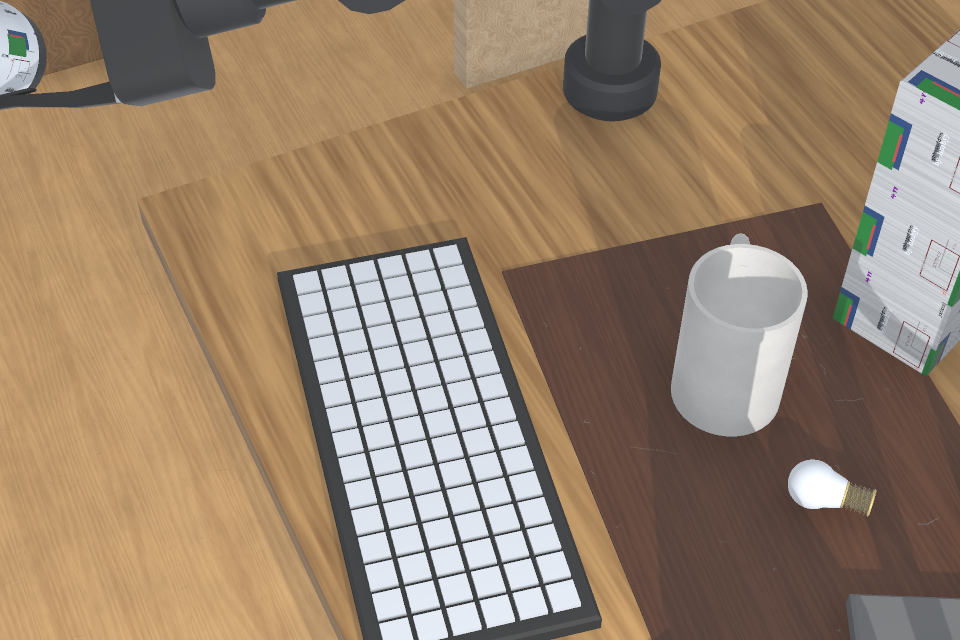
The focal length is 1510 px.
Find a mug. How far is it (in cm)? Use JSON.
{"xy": [731, 359], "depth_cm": 87.2}
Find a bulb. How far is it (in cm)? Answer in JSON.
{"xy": [826, 488], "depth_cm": 87.4}
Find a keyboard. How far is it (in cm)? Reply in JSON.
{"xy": [431, 452], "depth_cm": 90.4}
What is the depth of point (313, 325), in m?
0.964
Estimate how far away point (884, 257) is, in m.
0.923
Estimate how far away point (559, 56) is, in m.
2.228
